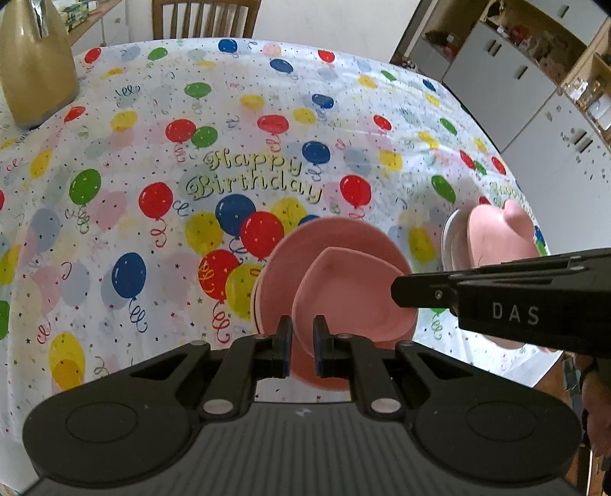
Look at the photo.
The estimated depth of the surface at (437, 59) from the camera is 2.147 m.
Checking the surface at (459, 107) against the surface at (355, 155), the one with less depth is the surface at (355, 155).
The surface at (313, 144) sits 0.369 m from the camera.
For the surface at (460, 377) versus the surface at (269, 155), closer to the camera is the surface at (460, 377).
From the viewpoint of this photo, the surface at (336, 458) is 0.044 m away.
